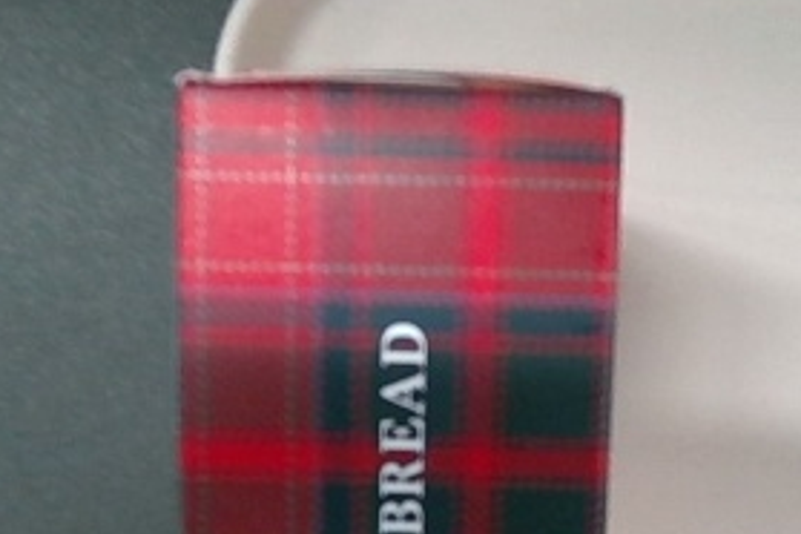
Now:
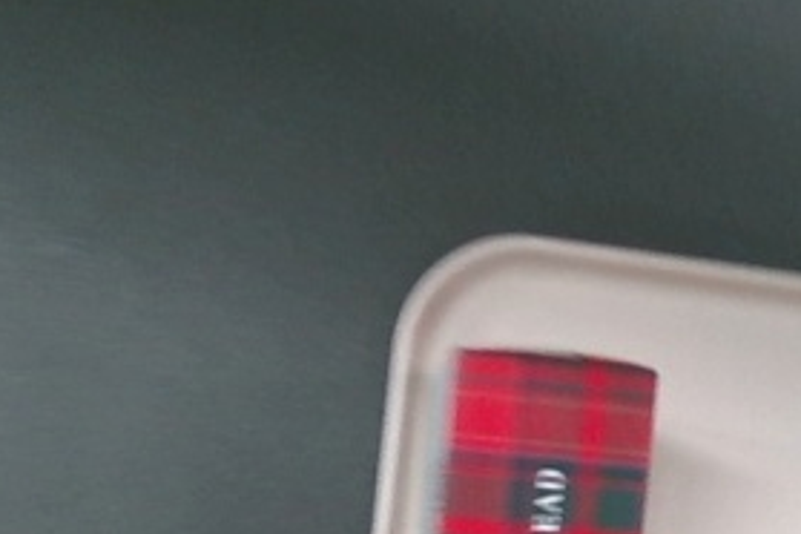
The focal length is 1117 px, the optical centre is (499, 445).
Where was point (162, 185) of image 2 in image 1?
out of view
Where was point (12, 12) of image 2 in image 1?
out of view
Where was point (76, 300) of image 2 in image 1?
out of view
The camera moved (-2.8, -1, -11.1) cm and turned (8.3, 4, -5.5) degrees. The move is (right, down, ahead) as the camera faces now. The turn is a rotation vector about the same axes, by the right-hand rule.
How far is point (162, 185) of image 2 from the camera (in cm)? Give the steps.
Same point in image 1: out of view, so can't triangulate
Depth by eye ≈ 30.3 cm
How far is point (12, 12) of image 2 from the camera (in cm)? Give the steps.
Same point in image 1: out of view, so can't triangulate
Depth by eye ≈ 29.8 cm
